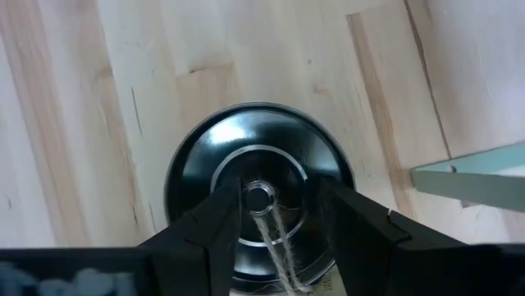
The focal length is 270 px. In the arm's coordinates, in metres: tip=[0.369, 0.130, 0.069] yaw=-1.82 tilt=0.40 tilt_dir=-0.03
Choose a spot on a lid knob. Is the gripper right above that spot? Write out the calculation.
Lid knob: at (258, 197)
Going straight down, the gripper lands at: (286, 191)
Offset right in the image ≈ -0.012 m
Offset up in the image ≈ -0.003 m
Image right, in the arm's axes = (cos(yaw), sin(yaw)) = (cos(-1.82), sin(-1.82)) = (-0.247, -0.969)
Image up, in the arm's axes = (-sin(yaw), cos(yaw)) = (0.969, -0.247)
Move = offset right × image right + offset up × image up = -0.012 × (-0.247, -0.969) + (-0.003) × (0.969, -0.247) = (0.000, 0.012) m
Target = tip + move = (0.369, 0.130) + (0.000, 0.012) = (0.369, 0.142) m
Distance to move = √(0.000² + 0.012²) = 0.012 m
Lined up (within 0.02 m)? 0.012 < 0.02, so yes
